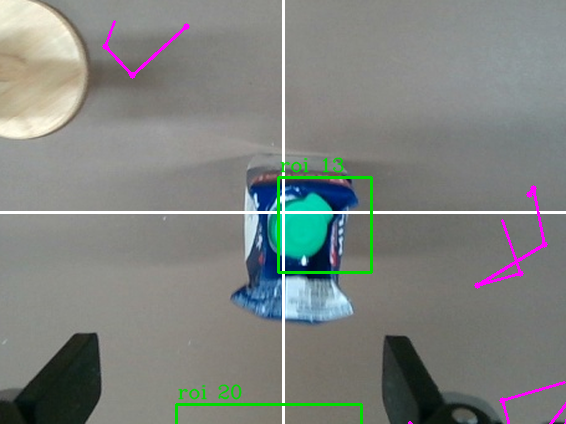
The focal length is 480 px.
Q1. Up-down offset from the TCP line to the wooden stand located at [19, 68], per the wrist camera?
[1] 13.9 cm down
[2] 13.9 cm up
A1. 2

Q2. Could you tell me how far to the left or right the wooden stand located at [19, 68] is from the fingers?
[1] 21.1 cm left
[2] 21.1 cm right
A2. 1

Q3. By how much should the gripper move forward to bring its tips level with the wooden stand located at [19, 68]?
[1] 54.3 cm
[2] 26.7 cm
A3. 2

